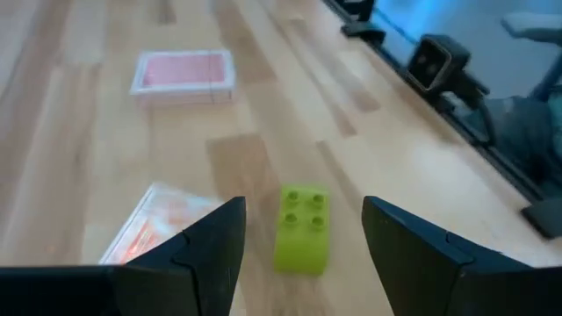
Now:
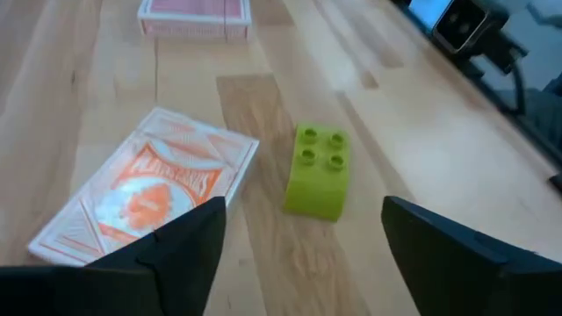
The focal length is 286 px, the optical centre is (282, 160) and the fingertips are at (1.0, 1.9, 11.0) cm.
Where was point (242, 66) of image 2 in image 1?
[229, 127]
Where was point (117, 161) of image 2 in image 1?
[123, 239]
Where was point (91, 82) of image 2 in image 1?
[94, 160]
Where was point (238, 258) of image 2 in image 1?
out of view
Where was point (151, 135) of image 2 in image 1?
[150, 212]
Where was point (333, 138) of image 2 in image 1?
[314, 198]
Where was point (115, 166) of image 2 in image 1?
[123, 243]
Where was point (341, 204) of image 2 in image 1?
[324, 261]
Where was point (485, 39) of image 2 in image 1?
[451, 78]
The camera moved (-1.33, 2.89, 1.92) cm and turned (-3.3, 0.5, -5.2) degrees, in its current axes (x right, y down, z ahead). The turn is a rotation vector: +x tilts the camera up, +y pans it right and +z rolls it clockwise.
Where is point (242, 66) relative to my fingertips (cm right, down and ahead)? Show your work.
Same point in image 1: (229, 127)
Lens distortion: small
Corrected for the turn = (229, 127) rotated by (3.3, -0.5, 5.2) degrees = (230, 105)
Disparity in y = 105 - 66 = 39 px
Pixels from centre = 105 - 160 = -55 px
Depth = (focal length * move down - pixels from centre * move ahead) / disparity = (286 * 2.89 - (-55) * 1.92) / 39 = (826.54 - (-105.6)) / 39 = 932.14 / 39 = 23.9 cm
Right of the camera = (x - centre x) * depth / focal length = (242 - 282) * 23.9 / 286 = -3.3 cm
Down from the camera = (y - centre y) * depth / focal length = (66 - 160) * 23.9 / 286 = -7.9 cm
From the fingertips = (right, down, depth) - fingertips = (-3.3, -7.9, 23.9) - (1.0, 1.9, 11.0) = (-4.3, -9.8, 12.9) cm
Would closing now pinch that exact spot? no
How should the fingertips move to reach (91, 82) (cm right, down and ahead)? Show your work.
Same point in image 1: (94, 160)
Lens distortion: small
Corrected for the turn = (94, 160) rotated by (3.3, -0.5, 5.2) degrees = (91, 126)
Disparity in y = 126 - 82 = 44 px
Pixels from centre = 126 - 160 = -34 px
Depth = (focal length * move down - pixels from centre * move ahead) / disparity = (286 * 2.89 - (-34) * 1.92) / 44 = (826.54 - (-65.28)) / 44 = 891.82 / 44 = 20.3 cm
Right of the camera: about -13.8 cm
Down from the camera: about -5.6 cm
From the fingertips = (right, down, depth) - fingertips = (-13.8, -5.6, 20.3) - (1.0, 1.9, 11.0) = (-14.8, -7.5, 9.3) cm
Would closing now pinch that exact spot? no
